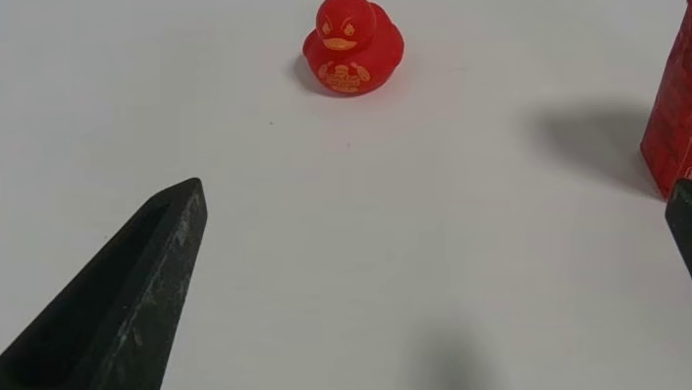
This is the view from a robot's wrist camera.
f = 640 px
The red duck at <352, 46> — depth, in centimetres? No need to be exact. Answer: 33 centimetres
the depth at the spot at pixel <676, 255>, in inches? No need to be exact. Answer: 10 inches
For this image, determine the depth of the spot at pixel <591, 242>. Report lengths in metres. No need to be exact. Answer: 0.26 metres
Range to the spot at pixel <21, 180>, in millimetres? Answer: 328 millimetres
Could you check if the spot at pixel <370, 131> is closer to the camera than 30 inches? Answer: yes
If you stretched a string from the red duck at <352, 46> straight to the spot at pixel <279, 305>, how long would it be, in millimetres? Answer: 142 millimetres
